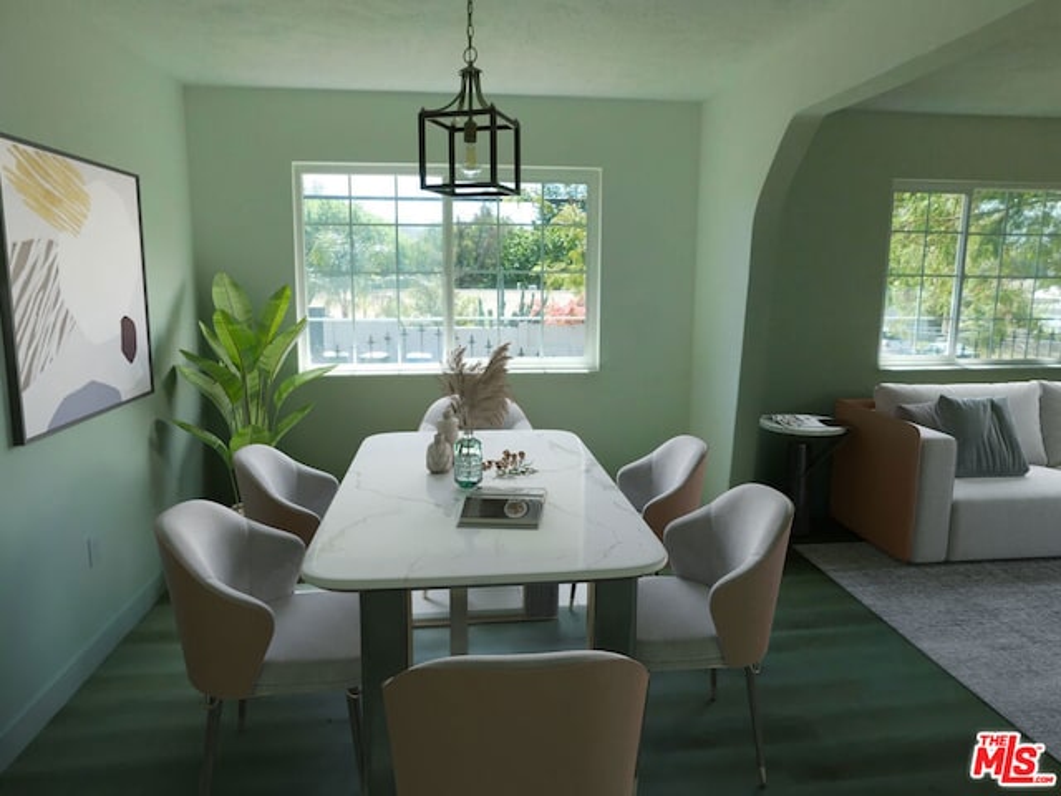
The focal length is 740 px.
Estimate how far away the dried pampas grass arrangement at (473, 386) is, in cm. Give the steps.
Edges: (462, 346), (462, 429)
Real size: about 31.3 cm
Size in pixels = 429 - 346 = 83 px
Depth = focal length * real size / size in pixels = 740 * 31.3 / 83 = 279.1 cm
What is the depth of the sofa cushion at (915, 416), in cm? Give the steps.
Edges: (897, 415), (936, 415)
Real size: about 21.9 cm
Size in pixels = 936 - 897 = 39 px
Depth = focal length * real size / size in pixels = 740 * 21.9 / 39 = 415.5 cm
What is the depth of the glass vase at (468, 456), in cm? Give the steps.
Edges: (468, 431), (467, 489)
Real size: about 19.6 cm
Size in pixels = sqrt((468 - 467)^2 + (489 - 431)^2) = 58 px
Depth = focal length * real size / size in pixels = 740 * 19.6 / 58 = 250.1 cm
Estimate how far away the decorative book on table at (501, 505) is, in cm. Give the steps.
Edges: (461, 506), (543, 509)
Real size: about 24.9 cm
Size in pixels = sqrt((543 - 461)^2 + (509 - 506)^2) = 82 px
Depth = focal length * real size / size in pixels = 740 * 24.9 / 82 = 224.7 cm
